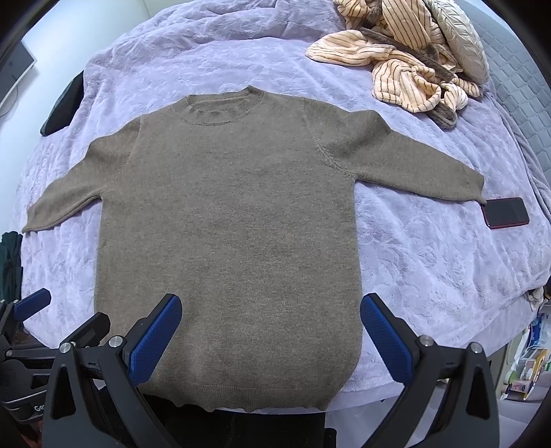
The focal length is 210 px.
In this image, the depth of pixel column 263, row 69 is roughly 37.5 centimeters.
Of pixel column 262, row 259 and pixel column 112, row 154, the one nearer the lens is pixel column 262, row 259.
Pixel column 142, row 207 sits 29.0 centimeters from the camera.
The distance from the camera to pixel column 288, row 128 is 32.6 centimeters.
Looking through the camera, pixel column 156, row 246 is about 27.3 centimeters away.
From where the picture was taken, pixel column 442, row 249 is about 26.5 centimeters away.
